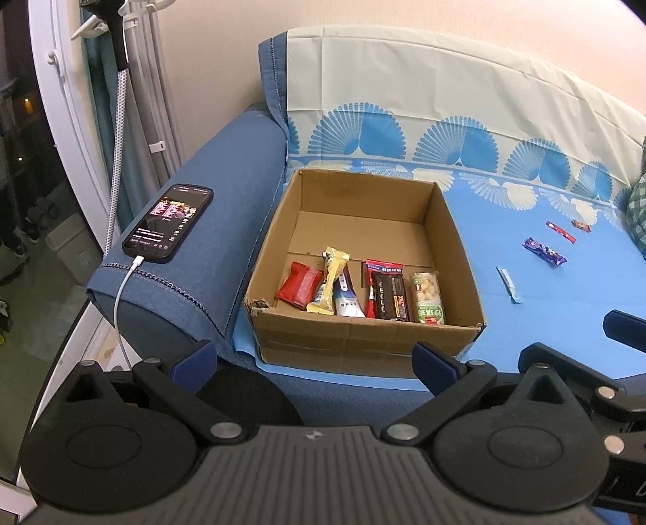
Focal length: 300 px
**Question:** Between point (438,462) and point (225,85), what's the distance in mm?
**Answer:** 1111

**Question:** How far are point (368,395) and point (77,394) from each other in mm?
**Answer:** 379

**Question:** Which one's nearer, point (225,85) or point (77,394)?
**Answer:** point (77,394)

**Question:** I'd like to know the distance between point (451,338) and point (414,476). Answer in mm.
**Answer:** 306

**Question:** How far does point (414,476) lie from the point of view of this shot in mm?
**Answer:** 44

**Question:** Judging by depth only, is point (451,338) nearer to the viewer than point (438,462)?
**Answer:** no

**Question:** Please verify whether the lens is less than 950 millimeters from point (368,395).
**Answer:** yes

